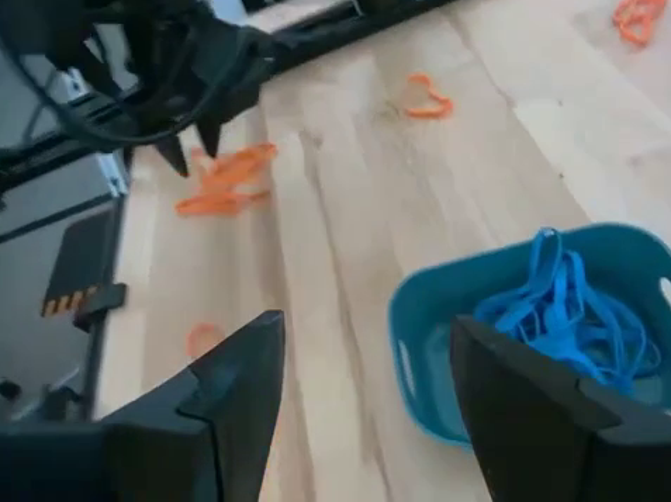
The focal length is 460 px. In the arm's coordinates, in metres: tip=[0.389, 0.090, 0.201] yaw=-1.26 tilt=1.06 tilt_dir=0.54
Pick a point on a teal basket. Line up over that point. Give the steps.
Teal basket: at (630, 262)
Spot straight below the gripper: (482, 484)
Gap right in the image ≈ 0.110 m
Gap up in the image ≈ 0.103 m
Image right, in the arm's axes = (cos(yaw), sin(yaw)) = (cos(-1.26), sin(-1.26)) = (0.306, -0.952)
Image up, in the arm's axes = (-sin(yaw), cos(yaw)) = (0.952, 0.306)
Move = gap right · image right + gap up · image up = 0.110 · (0.306, -0.952) + 0.103 · (0.952, 0.306) = (0.132, -0.073) m
Goal = tip + move = (0.389, 0.090) + (0.132, -0.073) = (0.521, 0.017) m
Distance to move = √(0.132² + (-0.073)²) = 0.151 m
Lined up already (within 0.02 m)? 0.151 ≥ 0.02, so no
